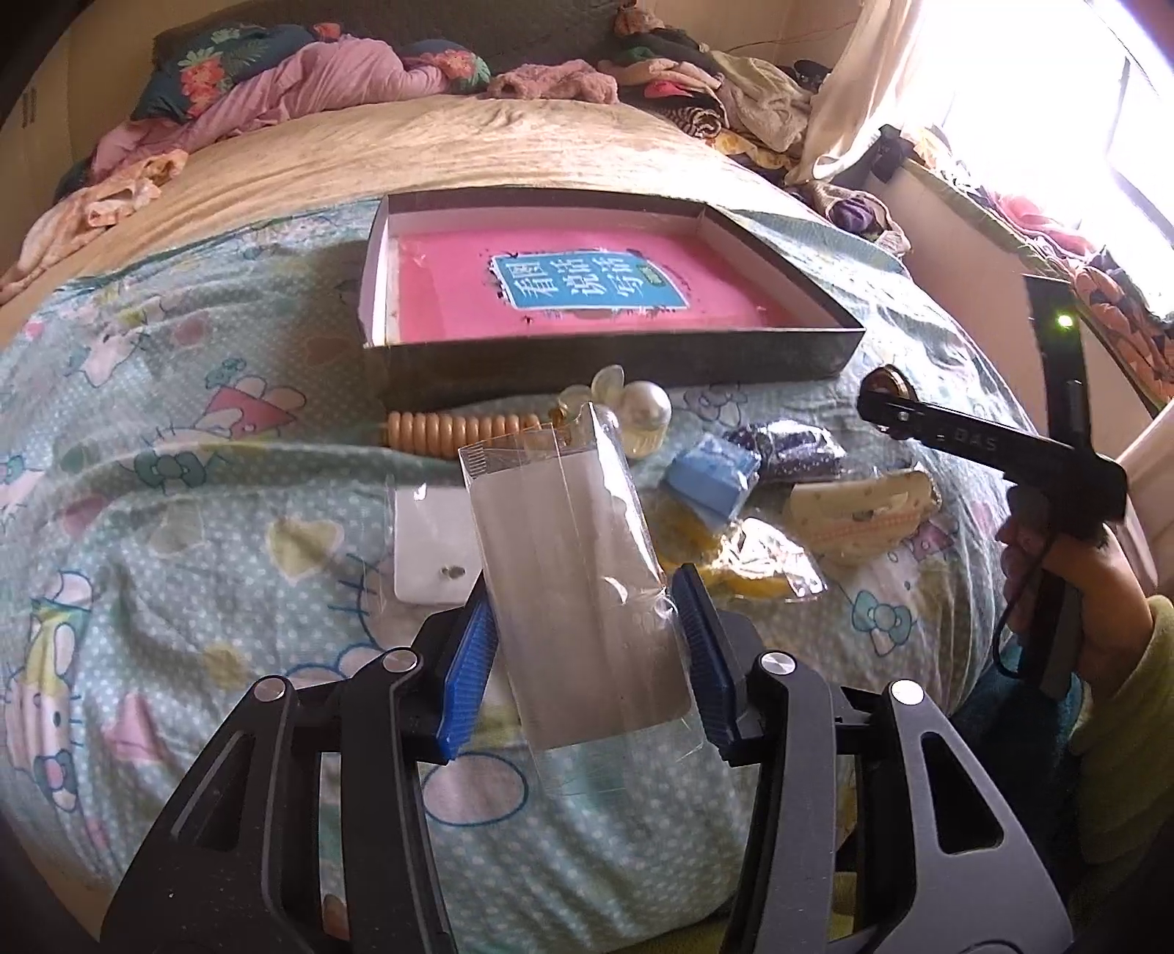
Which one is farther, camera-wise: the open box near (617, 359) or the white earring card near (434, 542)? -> open box
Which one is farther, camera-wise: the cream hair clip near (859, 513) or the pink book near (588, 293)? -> pink book
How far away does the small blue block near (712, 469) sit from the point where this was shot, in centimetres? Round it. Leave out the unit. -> 17
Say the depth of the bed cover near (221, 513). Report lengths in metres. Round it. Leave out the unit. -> 0.14
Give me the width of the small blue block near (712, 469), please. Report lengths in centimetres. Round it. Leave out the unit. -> 3
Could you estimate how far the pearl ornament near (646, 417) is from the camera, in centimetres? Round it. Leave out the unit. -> 18
